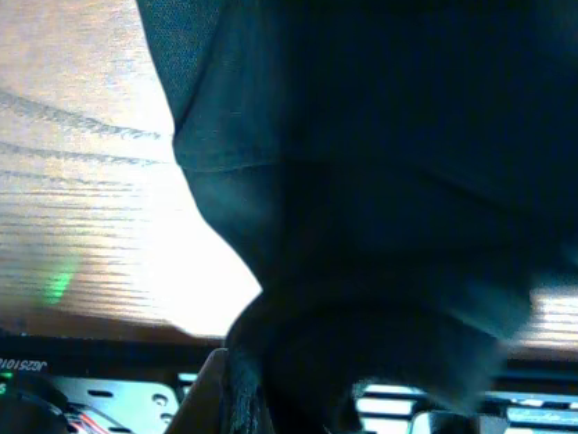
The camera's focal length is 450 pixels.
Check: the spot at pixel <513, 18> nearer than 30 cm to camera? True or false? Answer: True.
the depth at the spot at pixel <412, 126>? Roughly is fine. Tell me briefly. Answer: It's about 15 cm away.
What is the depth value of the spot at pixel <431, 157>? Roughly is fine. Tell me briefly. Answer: It's roughly 16 cm from the lens.
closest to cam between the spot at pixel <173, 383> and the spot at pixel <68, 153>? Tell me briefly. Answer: Going with the spot at pixel <68, 153>.
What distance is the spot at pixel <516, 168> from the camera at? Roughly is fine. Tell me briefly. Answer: The camera is 16 cm from the spot at pixel <516, 168>.
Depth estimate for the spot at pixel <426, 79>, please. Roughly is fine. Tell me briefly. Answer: About 15 cm.
